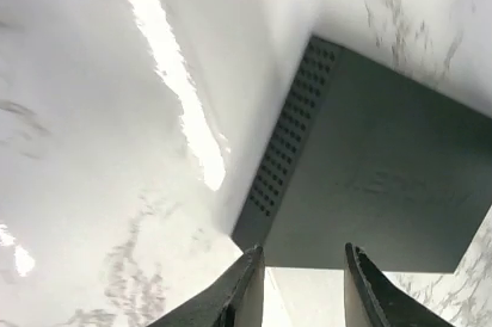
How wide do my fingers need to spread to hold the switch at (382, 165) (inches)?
3.8 in

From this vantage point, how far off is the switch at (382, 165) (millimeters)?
219 mm

